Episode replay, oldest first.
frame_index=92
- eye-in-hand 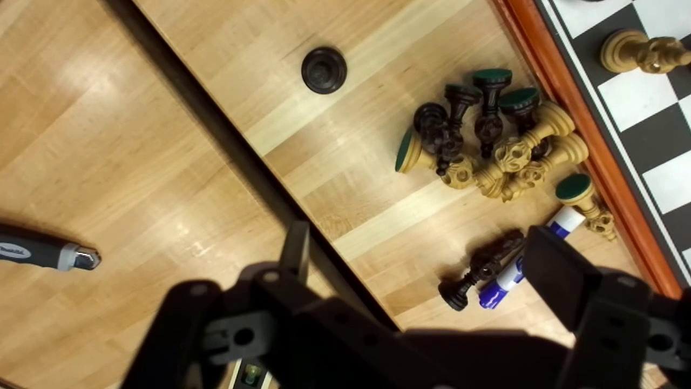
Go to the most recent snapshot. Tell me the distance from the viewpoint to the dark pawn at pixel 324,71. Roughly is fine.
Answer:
31 cm
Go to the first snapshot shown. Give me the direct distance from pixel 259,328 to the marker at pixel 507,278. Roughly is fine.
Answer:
30 cm
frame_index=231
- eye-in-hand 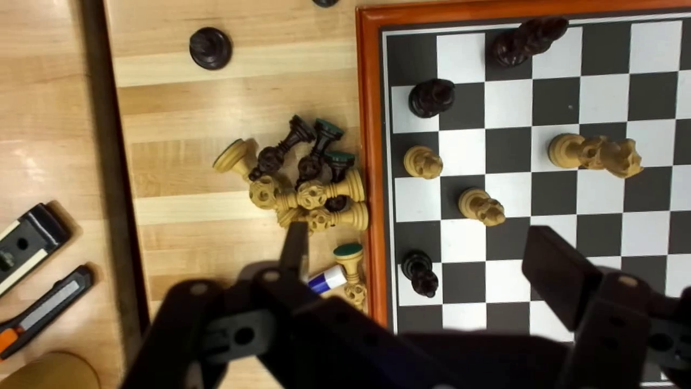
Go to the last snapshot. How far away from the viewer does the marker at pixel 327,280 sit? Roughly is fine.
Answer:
37 cm
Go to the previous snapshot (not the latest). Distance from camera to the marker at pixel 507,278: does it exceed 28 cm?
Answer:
yes
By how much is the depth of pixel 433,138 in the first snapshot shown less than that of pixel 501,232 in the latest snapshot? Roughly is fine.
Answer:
6 cm
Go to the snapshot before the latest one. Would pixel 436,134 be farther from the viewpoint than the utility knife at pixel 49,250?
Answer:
no
